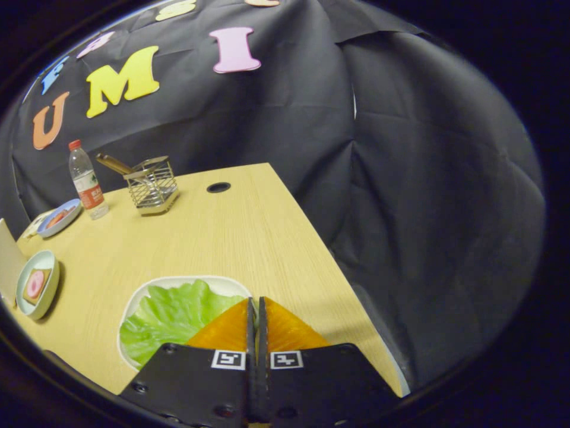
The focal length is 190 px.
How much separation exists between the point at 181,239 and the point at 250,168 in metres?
0.351

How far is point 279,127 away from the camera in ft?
2.067

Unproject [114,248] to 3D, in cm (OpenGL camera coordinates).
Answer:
(-29.0, -6.7, -22.4)

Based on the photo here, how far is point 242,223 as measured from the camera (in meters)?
0.290

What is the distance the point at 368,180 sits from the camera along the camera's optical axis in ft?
2.220

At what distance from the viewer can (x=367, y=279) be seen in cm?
78.6

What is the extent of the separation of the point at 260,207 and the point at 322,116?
532mm

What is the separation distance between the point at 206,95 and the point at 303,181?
0.532m

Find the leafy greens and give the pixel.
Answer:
(169, 321)

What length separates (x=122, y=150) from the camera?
47.9cm

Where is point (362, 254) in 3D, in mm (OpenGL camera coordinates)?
(360, -205, -809)

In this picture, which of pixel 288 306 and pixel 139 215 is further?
pixel 139 215

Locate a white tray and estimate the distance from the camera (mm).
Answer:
(208,280), 173 mm

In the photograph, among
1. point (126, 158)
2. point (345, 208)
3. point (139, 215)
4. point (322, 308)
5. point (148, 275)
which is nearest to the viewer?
point (322, 308)

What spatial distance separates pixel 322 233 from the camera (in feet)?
3.018

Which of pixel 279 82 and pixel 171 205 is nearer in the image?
pixel 171 205

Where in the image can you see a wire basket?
[152,185]

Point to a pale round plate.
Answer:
(51, 291)

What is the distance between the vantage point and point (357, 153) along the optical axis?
679 mm

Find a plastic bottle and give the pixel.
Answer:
(86, 179)

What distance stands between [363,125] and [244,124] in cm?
43.2

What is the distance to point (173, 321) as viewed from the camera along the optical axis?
0.122 meters
